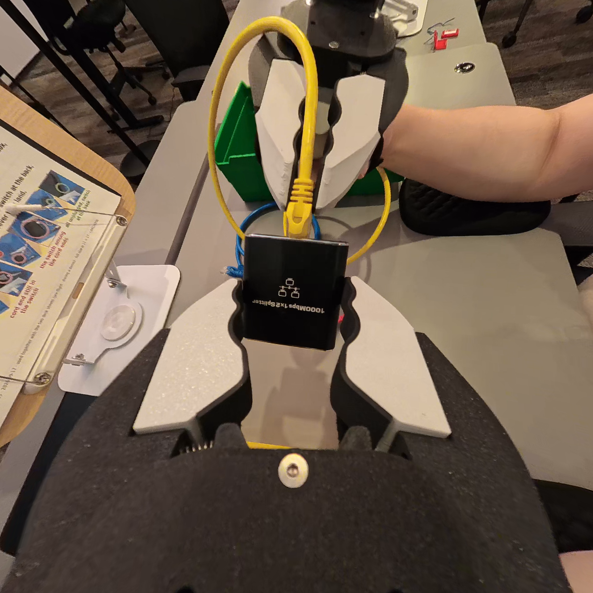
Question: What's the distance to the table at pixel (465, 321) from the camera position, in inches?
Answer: 12.1 in

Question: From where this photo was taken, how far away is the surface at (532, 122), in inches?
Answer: 11.0 in

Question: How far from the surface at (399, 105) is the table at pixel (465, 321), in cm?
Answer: 26.5 cm

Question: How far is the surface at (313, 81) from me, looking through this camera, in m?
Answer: 0.123 m

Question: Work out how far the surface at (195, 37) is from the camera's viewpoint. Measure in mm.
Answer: 1080 mm

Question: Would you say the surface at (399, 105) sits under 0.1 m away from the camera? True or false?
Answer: false

